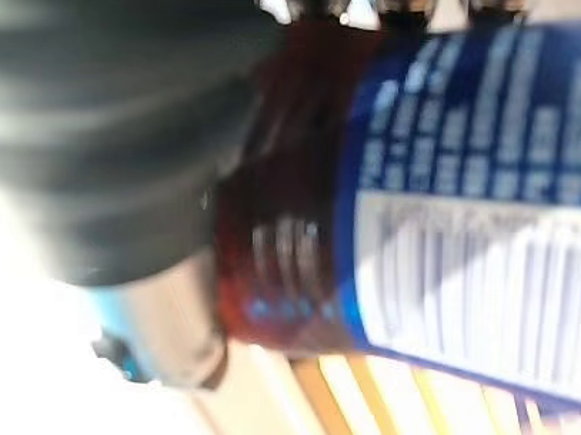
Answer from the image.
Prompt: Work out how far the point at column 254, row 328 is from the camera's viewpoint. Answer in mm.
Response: Looks like 99 mm.

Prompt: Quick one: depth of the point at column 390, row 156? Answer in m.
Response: Approximately 0.076 m.

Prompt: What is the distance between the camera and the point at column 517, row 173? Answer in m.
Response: 0.067 m or so.

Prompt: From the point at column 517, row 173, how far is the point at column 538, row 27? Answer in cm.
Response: It's about 3.2 cm.

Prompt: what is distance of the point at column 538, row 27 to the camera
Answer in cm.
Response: Its depth is about 7.9 cm.

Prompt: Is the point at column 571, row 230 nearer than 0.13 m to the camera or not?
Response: Yes

